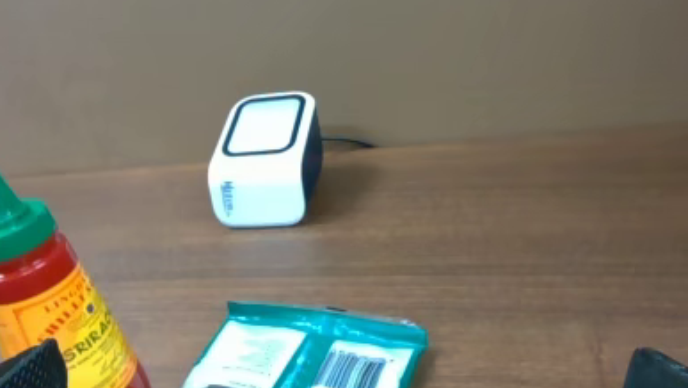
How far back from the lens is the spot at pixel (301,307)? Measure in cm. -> 38.4 cm or so.
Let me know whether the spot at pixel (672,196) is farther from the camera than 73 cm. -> No.
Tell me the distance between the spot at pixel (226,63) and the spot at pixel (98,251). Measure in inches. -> That's roughly 9.3 in.
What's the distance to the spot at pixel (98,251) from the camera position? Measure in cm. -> Maybe 54.2 cm.
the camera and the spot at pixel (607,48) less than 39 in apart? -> Yes.
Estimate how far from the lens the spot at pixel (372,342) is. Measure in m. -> Depth: 0.353 m.
